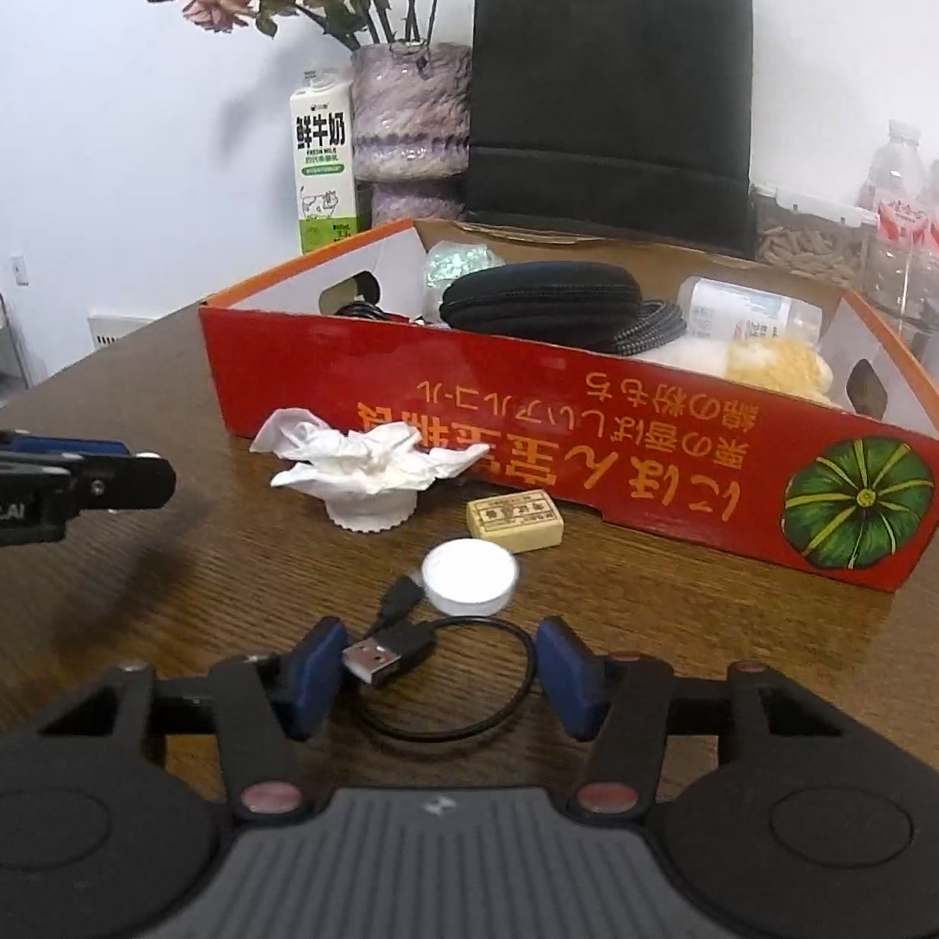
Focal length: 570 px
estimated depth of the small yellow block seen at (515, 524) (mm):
205
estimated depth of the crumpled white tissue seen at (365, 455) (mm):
203
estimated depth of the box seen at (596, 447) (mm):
200
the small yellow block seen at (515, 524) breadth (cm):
2.4
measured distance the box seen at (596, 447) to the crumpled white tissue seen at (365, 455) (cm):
8.3
